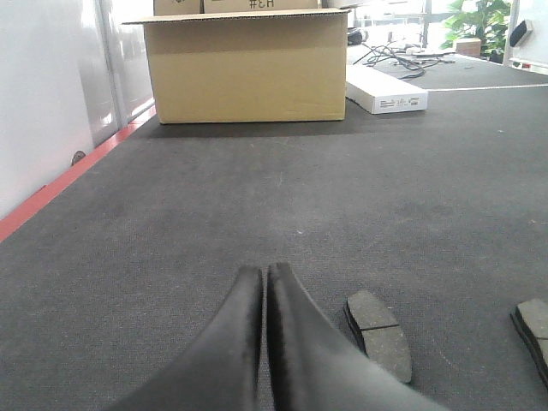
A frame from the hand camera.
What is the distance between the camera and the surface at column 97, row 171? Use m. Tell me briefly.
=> The depth of the surface at column 97, row 171 is 0.766m.
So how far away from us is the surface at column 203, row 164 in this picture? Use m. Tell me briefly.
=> The surface at column 203, row 164 sits 0.769m from the camera.
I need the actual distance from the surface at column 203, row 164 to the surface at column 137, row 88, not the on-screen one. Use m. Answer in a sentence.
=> The vector from the surface at column 203, row 164 to the surface at column 137, row 88 has a length of 0.576m.
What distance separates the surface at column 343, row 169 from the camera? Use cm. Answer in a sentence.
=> From the viewpoint of this photo, the surface at column 343, row 169 is 71.4cm away.
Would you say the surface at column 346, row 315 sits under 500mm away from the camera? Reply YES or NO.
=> YES
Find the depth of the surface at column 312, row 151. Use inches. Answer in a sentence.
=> The range from the camera to the surface at column 312, row 151 is 31.8in.
